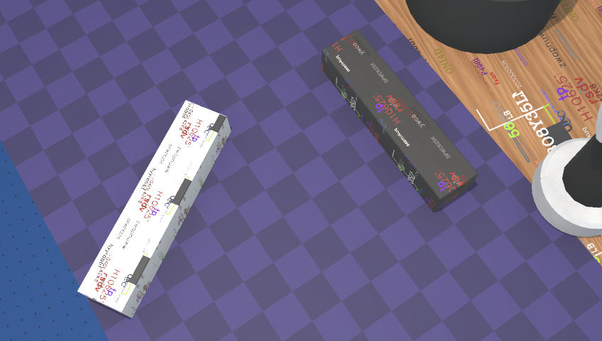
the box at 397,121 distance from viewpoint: 62.3 centimeters
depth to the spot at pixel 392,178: 64.5 centimeters
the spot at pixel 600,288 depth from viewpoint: 60.0 centimeters
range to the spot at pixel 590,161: 54.1 centimeters
